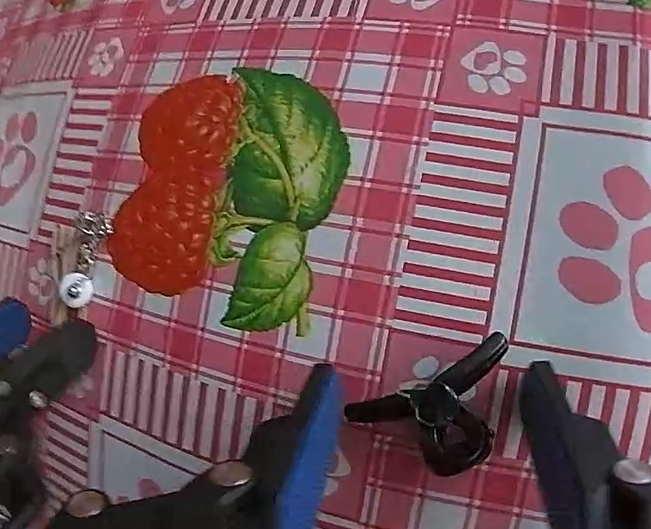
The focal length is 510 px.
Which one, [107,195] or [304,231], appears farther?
[107,195]

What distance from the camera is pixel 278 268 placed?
0.482ft

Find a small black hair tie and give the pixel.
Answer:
(442, 413)

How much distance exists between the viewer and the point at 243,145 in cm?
15.7

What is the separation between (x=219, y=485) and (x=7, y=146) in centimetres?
20.8

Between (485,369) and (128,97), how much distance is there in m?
0.160

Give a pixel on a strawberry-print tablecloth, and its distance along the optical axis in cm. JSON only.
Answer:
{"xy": [639, 37], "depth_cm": 12.1}

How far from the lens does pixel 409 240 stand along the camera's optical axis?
0.445 ft

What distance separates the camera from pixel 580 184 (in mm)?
122

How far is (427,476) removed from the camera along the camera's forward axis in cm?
12.5

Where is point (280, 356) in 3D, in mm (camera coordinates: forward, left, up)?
(143, 13, -26)

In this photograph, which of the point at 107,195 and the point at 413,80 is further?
the point at 107,195

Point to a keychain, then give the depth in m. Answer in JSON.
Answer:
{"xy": [76, 265], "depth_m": 0.175}

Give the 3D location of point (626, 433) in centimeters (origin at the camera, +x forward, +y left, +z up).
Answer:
(10.9, -7.6, -4.5)

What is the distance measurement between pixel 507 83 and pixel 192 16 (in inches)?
4.84

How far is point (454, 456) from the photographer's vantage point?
0.375ft

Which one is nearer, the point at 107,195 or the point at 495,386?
the point at 495,386

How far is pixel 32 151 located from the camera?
0.644 feet

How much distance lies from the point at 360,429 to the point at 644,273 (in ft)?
0.287

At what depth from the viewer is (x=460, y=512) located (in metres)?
0.121
